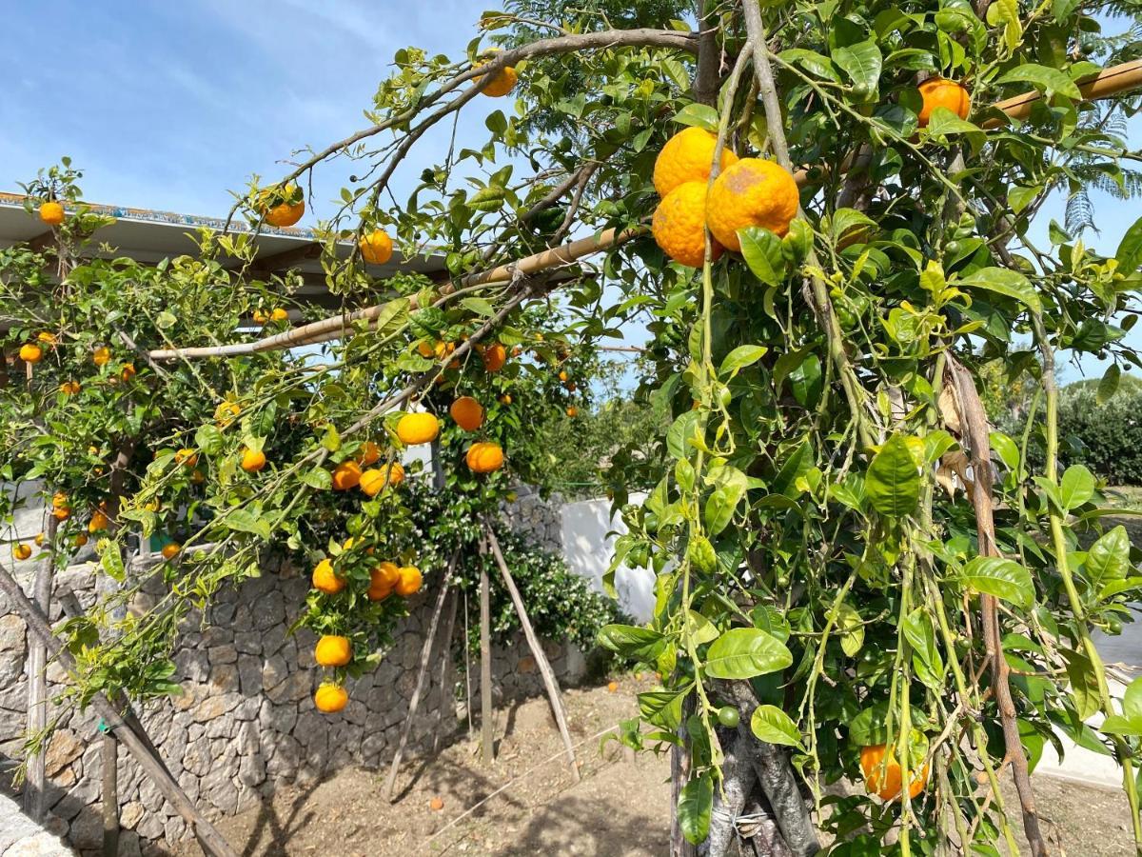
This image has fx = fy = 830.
Q1. Any idea how wide the green leaf at [746, 655] is?
A1. Maybe 4.0 centimetres.

Q2. How far should the jaws open to grab the ripe orange fruit at [752, 200]?
A2. Close to 7.6 centimetres.

Q3. how big is the green leaf at [746, 655] lengthwise
A3. Around 6.6 centimetres long.

Q4. What is the depth value of the ripe orange fruit at [752, 200]?
A4. 74.6 centimetres.

Q5. Quick check: how far is the ripe orange fruit at [752, 200] from the green leaf at [746, 655]?
A5. Roughly 39.5 centimetres.

